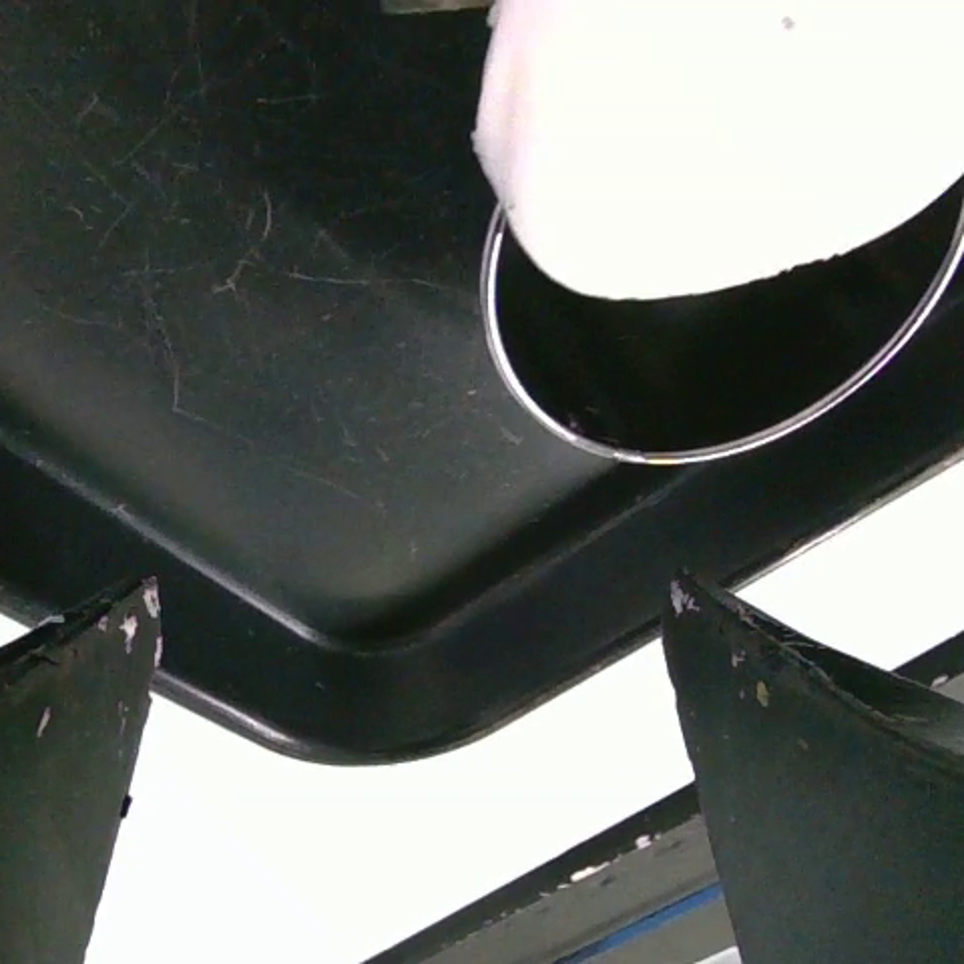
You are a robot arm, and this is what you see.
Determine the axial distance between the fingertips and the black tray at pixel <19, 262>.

1.4 in.

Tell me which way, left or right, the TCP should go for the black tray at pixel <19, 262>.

Left.

